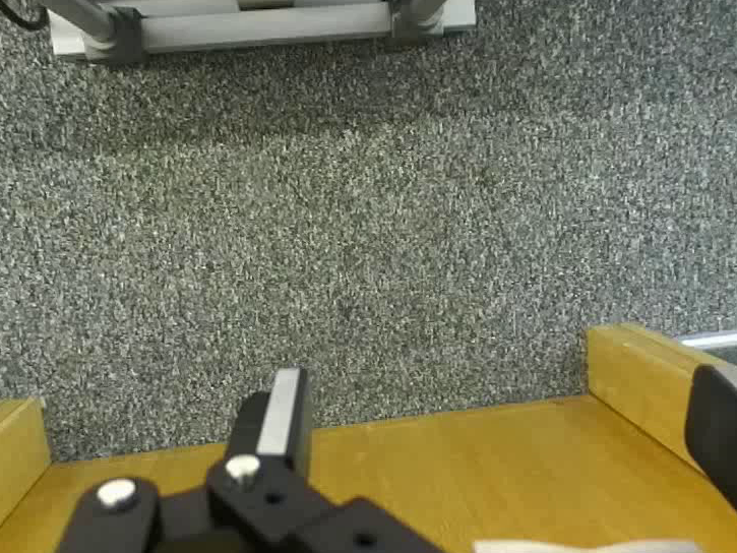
Depth-wise, which is further back, pixel <328, 128> or pixel <585, 527>?
pixel <328, 128>
How far is pixel <135, 174> from me, looking through this camera? Roughly is fine.
about 1.08 m
Next, the distance between pixel <585, 527> and pixel <135, 174>. Roughly is fine.
about 0.81 m
Using depth, how far is pixel <482, 145> from pixel <328, 128>? Roughly is fine.
about 0.25 m
